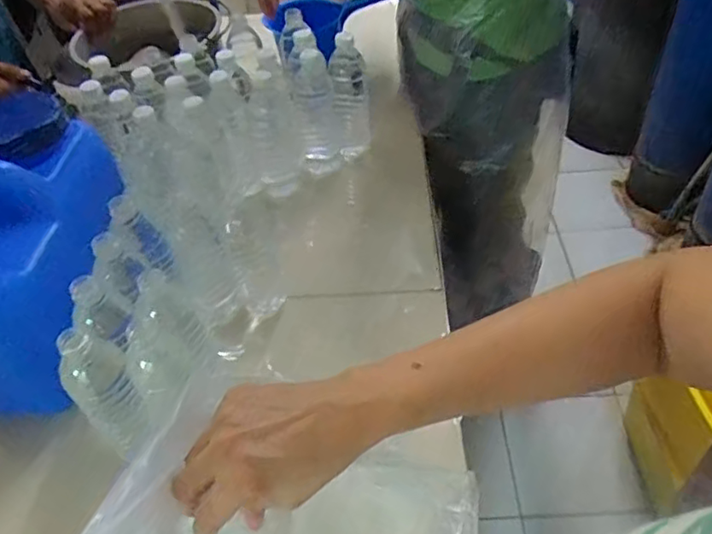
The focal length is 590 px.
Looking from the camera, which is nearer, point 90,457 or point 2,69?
point 90,457

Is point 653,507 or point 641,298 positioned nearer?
point 641,298

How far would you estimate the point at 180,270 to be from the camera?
0.72 m

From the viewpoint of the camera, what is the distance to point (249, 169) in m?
0.99

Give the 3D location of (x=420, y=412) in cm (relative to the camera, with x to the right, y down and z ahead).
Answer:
(3.8, 8.7, 35.2)

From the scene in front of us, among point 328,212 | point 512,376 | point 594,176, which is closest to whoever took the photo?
point 512,376

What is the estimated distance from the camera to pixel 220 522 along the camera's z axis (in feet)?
1.11

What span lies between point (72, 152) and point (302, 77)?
0.37 metres

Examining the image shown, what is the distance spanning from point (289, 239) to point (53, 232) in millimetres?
478

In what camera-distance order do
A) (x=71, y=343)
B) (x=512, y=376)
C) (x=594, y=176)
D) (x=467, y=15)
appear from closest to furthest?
1. (x=512, y=376)
2. (x=71, y=343)
3. (x=467, y=15)
4. (x=594, y=176)

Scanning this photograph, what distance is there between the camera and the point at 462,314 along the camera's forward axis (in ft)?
3.98

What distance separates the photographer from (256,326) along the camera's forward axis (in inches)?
30.54

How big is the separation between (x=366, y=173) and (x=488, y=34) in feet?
1.04

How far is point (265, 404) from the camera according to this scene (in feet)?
1.16

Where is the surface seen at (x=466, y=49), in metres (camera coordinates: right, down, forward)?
(0.190, -0.373, 1.016)

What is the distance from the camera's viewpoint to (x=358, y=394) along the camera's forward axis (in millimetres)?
353

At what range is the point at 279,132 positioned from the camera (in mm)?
956

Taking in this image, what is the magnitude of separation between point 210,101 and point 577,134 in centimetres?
217.3

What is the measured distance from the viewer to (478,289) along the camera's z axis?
124.1 centimetres

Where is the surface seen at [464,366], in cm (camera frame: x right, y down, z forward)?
(6.8, 6.2, 36.8)

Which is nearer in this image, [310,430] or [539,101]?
[310,430]

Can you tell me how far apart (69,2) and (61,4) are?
0.02 meters

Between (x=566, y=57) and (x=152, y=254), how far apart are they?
0.81 m
